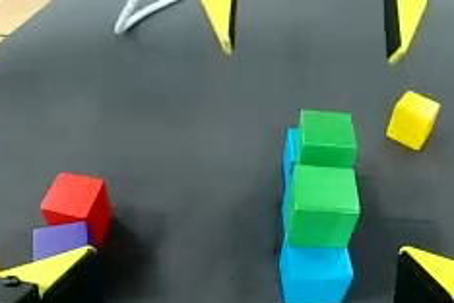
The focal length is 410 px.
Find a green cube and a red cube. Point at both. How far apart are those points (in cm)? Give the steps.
Green cube: at (324, 133), depth ≈ 22.3 cm
Red cube: at (76, 197), depth ≈ 20.6 cm
Gap in the image plane ≈ 14.0 cm
Depth gap = 22.3 − 20.6 = 1.7 cm
Total distance = √(gap in the image plane² + depth gap²) = √(14.0² + 1.7²) = 14.1 cm
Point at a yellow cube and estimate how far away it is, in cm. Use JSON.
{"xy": [412, 123], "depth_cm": 30.2}
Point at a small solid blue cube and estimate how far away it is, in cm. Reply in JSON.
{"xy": [317, 274], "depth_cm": 18.2}
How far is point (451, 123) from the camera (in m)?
0.341
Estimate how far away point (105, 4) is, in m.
0.500
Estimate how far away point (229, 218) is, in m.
0.243
